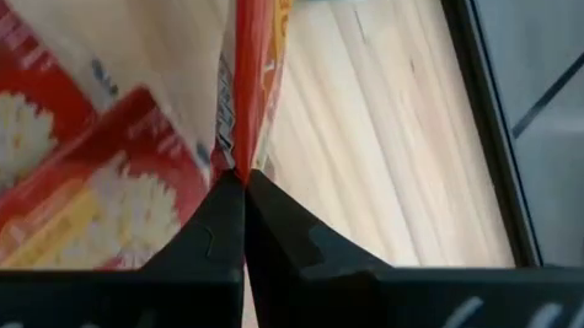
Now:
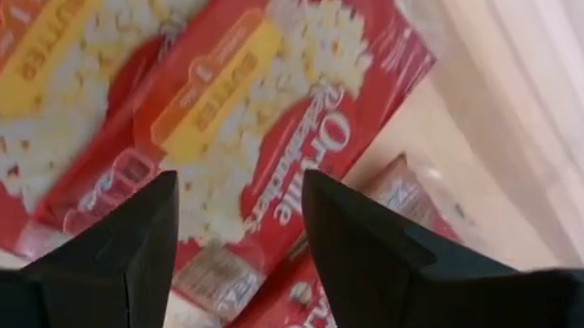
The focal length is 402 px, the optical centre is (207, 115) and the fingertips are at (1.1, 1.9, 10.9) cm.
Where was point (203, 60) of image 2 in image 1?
[19, 221]
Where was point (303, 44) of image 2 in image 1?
[119, 211]
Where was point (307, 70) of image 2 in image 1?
[121, 233]
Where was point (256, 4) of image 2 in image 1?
[80, 174]
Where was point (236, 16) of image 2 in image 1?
[60, 183]
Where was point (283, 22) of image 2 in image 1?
[103, 192]
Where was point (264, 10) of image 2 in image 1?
[87, 180]
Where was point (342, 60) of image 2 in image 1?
[154, 227]
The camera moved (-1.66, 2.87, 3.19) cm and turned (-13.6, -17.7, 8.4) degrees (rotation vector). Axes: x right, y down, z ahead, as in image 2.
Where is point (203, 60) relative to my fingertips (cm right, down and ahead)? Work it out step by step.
Match in image 1: (19, 221)
Lens distortion: small
Corrected for the turn = (19, 221) rotated by (13.6, 17.7, -8.4) degrees = (168, 133)
Parallax in y = 133 - 60 = 73 px
Pixels from centre = 133 - 115 = 18 px
Depth = (focal length · move down - pixels from centre · move ahead) / parallax = (402 · 2.87 - 18 · 3.19) / 73 = (1153.74 - 57.42) / 73 = 1096.32 / 73 = 15.0 cm
Right of the camera = (x - centre x) · depth / focal length = (203 - 207) · 15.0 / 402 = -0.1 cm
Down from the camera = (y - centre y) · depth / focal length = (60 - 115) · 15.0 / 402 = -2.1 cm
Offset = (right, down, depth) - fingertips = (-0.1, -2.1, 15.0) - (1.1, 1.9, 10.9) = (-1.2, -4.0, 4.1) cm
Between the fingers? no
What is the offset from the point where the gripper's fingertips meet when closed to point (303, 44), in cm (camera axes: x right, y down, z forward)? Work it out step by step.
Match in image 1: (119, 211)
Lens distortion: small
Corrected for the turn = (119, 211) rotated by (13.6, 17.7, -8.4) degrees = (253, 115)
Parallax in y = 115 - 44 = 71 px
Pixels from centre = 115 - 115 = 0 px
Depth = (focal length · move down - pixels from centre · move ahead) / parallax = (402 · 2.87 - 0 · 3.19) / 71 = (1153.74 - 0) / 71 = 1153.74 / 71 = 16.2 cm
Right of the camera = (x - centre x) · depth / focal length = (303 - 207) · 16.2 / 402 = 3.9 cm
Down from the camera = (y - centre y) · depth / focal length = (44 - 115) · 16.2 / 402 = -2.9 cm
Offset = (right, down, depth) - fingertips = (3.9, -2.9, 16.2) - (1.1, 1.9, 10.9) = (2.8, -4.8, 5.3) cm
Between the fingers? no
